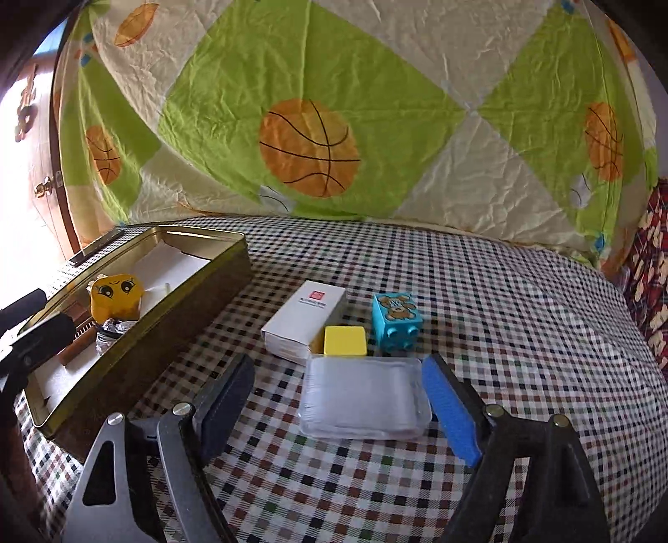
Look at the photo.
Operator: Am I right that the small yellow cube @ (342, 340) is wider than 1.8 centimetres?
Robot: yes
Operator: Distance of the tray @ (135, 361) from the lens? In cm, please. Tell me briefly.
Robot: Looking through the camera, the tray @ (135, 361) is about 14.3 centimetres away.
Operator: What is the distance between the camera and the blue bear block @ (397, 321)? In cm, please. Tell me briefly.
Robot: The estimated depth of the blue bear block @ (397, 321) from the camera is 18.8 centimetres.
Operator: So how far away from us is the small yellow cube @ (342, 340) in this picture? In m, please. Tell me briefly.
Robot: The depth of the small yellow cube @ (342, 340) is 0.181 metres.
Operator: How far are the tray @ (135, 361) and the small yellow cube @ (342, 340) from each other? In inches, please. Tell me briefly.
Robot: The distance from the tray @ (135, 361) to the small yellow cube @ (342, 340) is 6.3 inches.
